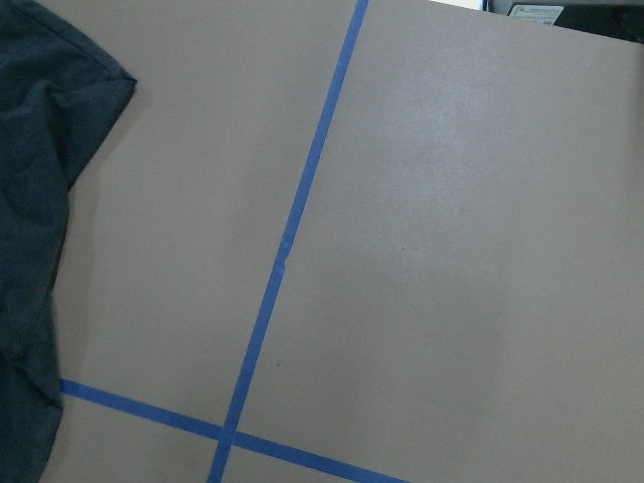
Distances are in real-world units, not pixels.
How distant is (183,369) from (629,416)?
326mm

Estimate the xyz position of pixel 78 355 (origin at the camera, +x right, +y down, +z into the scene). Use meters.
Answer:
(-0.185, 0.088, 0.353)

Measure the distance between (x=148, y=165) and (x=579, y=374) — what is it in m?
0.375

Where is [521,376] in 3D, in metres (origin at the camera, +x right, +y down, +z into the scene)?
(0.145, 0.100, 0.341)

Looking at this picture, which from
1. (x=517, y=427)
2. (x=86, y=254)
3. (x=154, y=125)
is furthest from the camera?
(x=154, y=125)

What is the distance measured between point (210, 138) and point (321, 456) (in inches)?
10.45

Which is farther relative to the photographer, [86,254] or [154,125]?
[154,125]

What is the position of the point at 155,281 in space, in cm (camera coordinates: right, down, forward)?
(-13.2, 3.2, 36.5)

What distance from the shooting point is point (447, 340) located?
1.142 ft

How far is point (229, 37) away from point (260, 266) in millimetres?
213

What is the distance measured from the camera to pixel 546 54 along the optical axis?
1.340 ft

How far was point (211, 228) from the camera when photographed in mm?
374

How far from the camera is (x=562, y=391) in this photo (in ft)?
1.108

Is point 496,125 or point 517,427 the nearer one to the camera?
point 517,427

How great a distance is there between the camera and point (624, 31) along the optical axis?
1.542ft

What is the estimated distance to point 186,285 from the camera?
363 millimetres

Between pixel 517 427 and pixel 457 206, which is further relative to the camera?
pixel 457 206

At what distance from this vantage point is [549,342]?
347mm

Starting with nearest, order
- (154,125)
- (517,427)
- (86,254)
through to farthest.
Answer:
(517,427) → (86,254) → (154,125)

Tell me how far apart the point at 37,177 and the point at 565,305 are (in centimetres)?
42.5

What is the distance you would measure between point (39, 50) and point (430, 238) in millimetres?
384

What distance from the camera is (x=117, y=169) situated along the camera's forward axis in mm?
392

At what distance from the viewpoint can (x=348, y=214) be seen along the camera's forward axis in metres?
0.374
